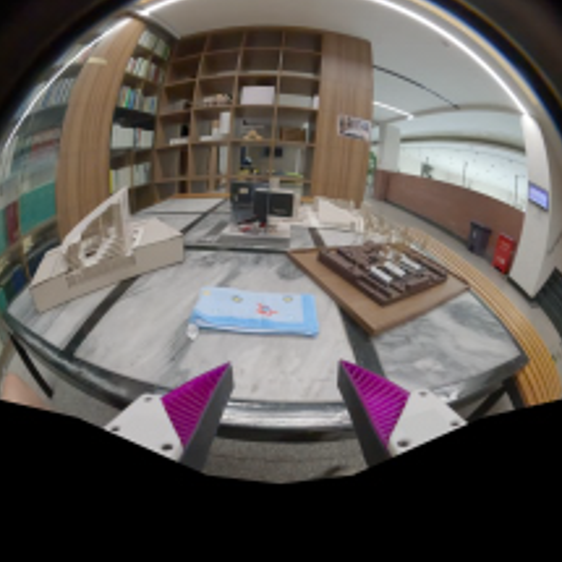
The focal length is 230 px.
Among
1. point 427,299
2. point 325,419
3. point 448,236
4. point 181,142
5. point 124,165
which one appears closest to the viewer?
point 325,419

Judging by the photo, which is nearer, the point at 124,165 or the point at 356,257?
the point at 356,257

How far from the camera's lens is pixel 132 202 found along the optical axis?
219.1 centimetres

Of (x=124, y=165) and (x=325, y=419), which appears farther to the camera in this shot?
(x=124, y=165)

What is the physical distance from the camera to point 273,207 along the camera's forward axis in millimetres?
860

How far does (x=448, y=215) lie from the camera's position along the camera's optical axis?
3.916 meters

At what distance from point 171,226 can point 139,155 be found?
2.357 metres

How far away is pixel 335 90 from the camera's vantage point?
6.721 feet

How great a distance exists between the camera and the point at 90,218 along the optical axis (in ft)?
1.503

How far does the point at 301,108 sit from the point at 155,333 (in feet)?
9.741

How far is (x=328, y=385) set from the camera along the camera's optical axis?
0.330 m

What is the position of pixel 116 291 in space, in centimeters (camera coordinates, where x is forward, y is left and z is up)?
(50.1, 44.6, -3.1)

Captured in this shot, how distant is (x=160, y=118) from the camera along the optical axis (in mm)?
2185

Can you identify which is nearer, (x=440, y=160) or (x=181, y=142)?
(x=181, y=142)

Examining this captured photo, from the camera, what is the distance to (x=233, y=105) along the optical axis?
7.122 feet

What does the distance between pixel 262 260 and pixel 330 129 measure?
2.506 m

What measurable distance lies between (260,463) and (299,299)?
2.040 ft

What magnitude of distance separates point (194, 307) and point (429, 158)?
289.43 inches

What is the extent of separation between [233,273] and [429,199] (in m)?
5.749

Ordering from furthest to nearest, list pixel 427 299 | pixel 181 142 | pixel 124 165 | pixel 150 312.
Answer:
1. pixel 181 142
2. pixel 124 165
3. pixel 427 299
4. pixel 150 312

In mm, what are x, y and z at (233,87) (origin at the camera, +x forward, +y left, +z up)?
(2116, 615, 2525)

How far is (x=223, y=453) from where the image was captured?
2.066ft

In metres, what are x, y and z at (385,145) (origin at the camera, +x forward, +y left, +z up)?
(5.597, -3.245, 4.183)
